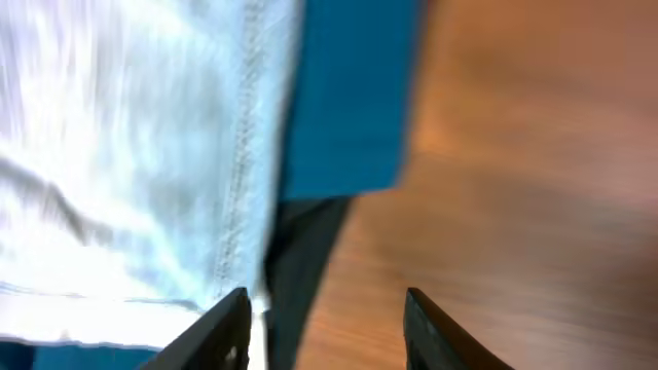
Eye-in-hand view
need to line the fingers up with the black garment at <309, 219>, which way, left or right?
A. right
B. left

B

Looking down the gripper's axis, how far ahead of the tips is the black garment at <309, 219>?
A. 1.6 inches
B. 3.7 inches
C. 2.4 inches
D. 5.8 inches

B

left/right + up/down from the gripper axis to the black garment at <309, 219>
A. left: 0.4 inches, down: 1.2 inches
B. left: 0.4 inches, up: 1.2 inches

A

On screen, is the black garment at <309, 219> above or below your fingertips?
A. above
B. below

A

